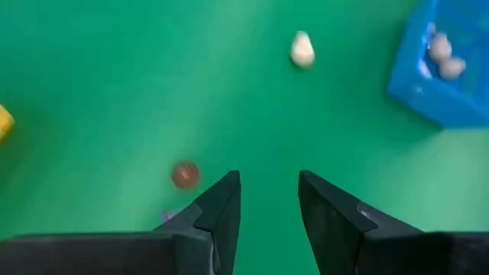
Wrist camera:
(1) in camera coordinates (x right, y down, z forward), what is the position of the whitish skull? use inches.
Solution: (2.3, -3.6, 10.0)
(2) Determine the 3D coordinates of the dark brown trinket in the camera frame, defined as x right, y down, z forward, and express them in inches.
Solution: (-2.0, 1.1, 7.9)
